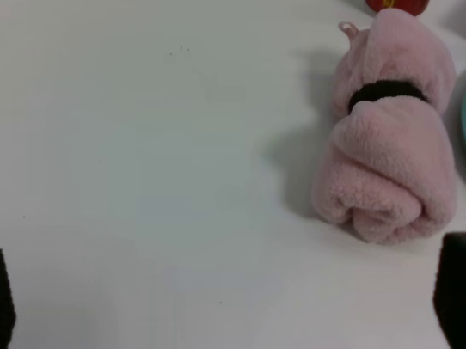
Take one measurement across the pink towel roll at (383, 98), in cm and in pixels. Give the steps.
True size ≈ 17.5 cm
Edges: (383, 9), (383, 244)
Size in the image = 244 - 9 = 235 px
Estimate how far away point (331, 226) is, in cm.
39.4
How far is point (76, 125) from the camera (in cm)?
46.4
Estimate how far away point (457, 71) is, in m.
0.498
